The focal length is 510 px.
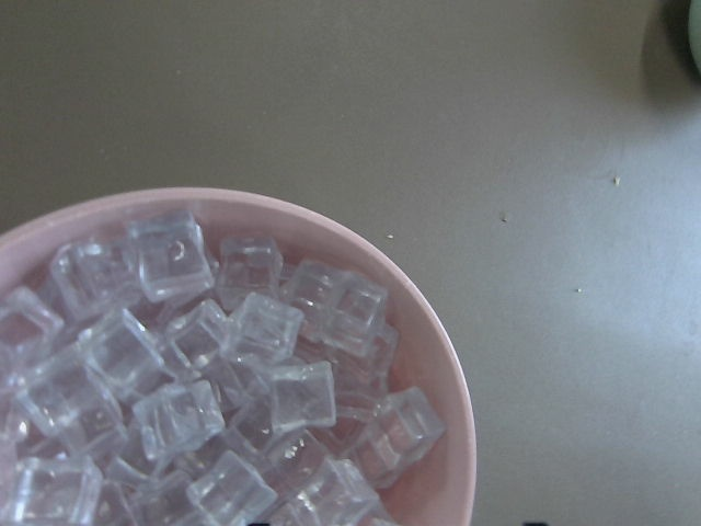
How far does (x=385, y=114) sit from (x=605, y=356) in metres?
0.224

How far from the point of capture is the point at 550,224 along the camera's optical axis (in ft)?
1.086

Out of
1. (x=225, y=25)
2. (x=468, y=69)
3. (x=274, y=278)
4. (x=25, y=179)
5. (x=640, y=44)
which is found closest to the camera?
(x=274, y=278)

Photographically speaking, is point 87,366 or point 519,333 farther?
point 519,333

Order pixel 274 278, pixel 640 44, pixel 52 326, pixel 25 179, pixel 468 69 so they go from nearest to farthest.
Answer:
pixel 52 326, pixel 274 278, pixel 25 179, pixel 468 69, pixel 640 44

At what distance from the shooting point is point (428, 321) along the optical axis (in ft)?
0.632

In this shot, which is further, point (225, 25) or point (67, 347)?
point (225, 25)

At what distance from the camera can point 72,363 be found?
0.181 meters

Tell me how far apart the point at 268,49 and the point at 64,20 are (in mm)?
94

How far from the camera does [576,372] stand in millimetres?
339

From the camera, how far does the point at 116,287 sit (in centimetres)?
17.8

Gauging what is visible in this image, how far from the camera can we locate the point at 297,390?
197 millimetres

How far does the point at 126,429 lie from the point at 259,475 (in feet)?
0.183

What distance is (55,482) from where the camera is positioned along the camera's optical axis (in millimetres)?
181

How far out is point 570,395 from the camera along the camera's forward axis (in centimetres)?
33.7

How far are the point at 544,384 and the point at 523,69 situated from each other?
203 mm

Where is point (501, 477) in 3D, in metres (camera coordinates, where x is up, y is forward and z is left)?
(-0.135, 0.316, -0.093)

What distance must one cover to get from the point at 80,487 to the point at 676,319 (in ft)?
1.286

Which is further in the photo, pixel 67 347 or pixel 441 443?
pixel 441 443

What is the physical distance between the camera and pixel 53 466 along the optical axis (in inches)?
7.14

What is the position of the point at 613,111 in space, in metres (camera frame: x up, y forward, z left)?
(0.105, 0.352, -0.182)

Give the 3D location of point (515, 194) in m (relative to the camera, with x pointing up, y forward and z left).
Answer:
(0.042, 0.320, -0.103)

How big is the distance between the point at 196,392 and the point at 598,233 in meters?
0.282
